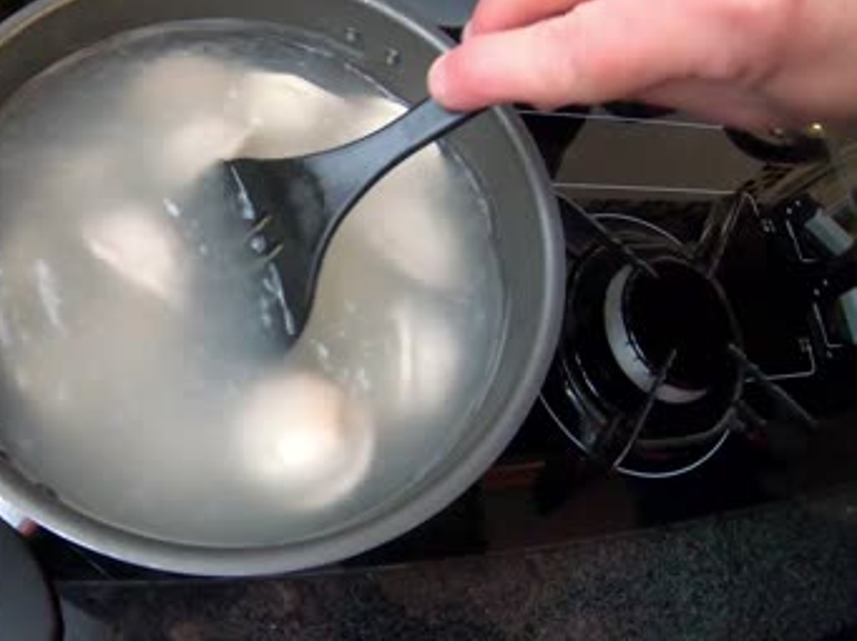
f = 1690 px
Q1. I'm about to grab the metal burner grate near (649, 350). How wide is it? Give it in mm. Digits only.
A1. 119

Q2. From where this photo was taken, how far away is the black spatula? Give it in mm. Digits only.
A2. 689

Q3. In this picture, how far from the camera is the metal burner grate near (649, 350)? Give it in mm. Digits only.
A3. 753

